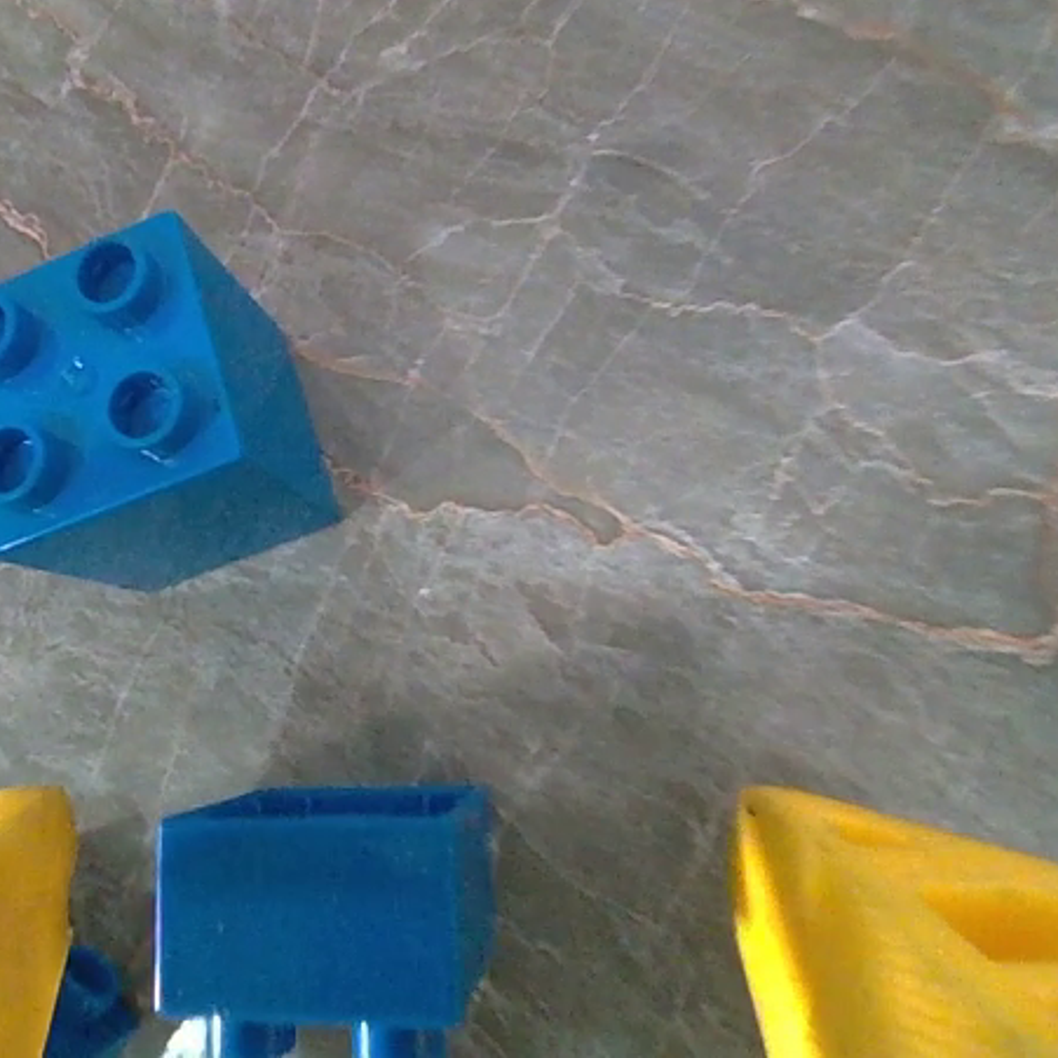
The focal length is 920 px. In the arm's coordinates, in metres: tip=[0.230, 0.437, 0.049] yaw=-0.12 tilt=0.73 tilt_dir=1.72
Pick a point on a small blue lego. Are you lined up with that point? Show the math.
Small blue lego: pixel (313, 906)
Going straight down, the gripper lands at: (402, 832)
Offset right in the image ≈ -0.008 m
Offset up in the image ≈ -0.006 m
Image right, in the arm's axes = (cos(yaw), sin(yaw)) = (cos(-0.12), sin(-0.12)) = (0.993, -0.120)
Image up, in the arm's axes = (-sin(yaw), cos(yaw)) = (0.120, 0.993)
Move = offset right × image right + offset up × image up = -0.008 × (0.993, -0.120) + (-0.006) × (0.120, 0.993) = (-0.009, -0.005) m
Target = tip + move = (0.230, 0.437) + (-0.009, -0.005) = (0.221, 0.432) m
Length of the move = √((-0.009)² + (-0.005)²) = 0.010 m
Lined up (within 0.02 m)? 0.010 < 0.02, so yes
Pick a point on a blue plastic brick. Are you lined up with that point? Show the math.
Blue plastic brick: pixel (141, 453)
Going straight down, the gripper lands at: (402, 832)
Offset right in the image ≈ -0.024 m
Offset up in the image ≈ 0.038 m
Image right, in the arm's axes = (cos(yaw), sin(yaw)) = (cos(-0.12), sin(-0.12)) = (0.993, -0.120)
Image up, in the arm's axes = (-sin(yaw), cos(yaw)) = (0.120, 0.993)
Move = offset right × image right + offset up × image up = -0.024 × (0.993, -0.120) + 0.038 × (0.120, 0.993) = (-0.019, 0.041) m
Target = tip + move = (0.230, 0.437) + (-0.019, 0.041) = (0.211, 0.478) m
Length of the move = √((-0.019)² + 0.041²) = 0.045 m
Lined up (within 0.02 m)? 0.045 ≥ 0.02, so no
